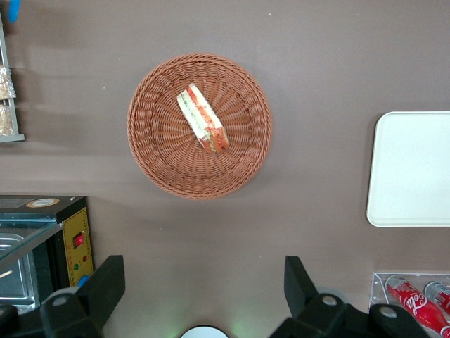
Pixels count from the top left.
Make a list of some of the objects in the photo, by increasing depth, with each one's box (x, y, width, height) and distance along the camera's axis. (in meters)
wrapped sandwich: [177, 84, 52, 70], 0.484 m
black and yellow oven: [0, 195, 94, 118], 0.518 m
metal baking tray: [0, 233, 37, 80], 0.554 m
red soda bottle: [385, 275, 65, 63], 0.559 m
clear plastic snack bag: [0, 105, 15, 32], 0.581 m
brown wicker basket: [128, 54, 144, 145], 0.598 m
white plastic tray: [367, 111, 83, 116], 0.620 m
clear plastic bin: [369, 272, 81, 66], 0.676 m

